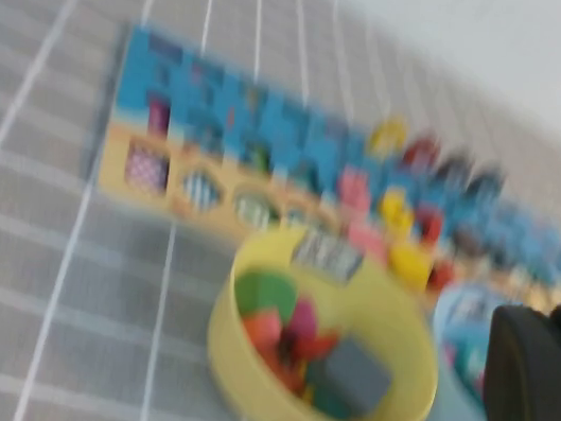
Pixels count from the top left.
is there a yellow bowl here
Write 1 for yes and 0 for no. 1
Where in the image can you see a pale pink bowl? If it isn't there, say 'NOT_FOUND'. NOT_FOUND
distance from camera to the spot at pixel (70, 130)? 36.3 cm
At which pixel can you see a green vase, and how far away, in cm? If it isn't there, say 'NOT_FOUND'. NOT_FOUND
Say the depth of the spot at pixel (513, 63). 83.9 cm
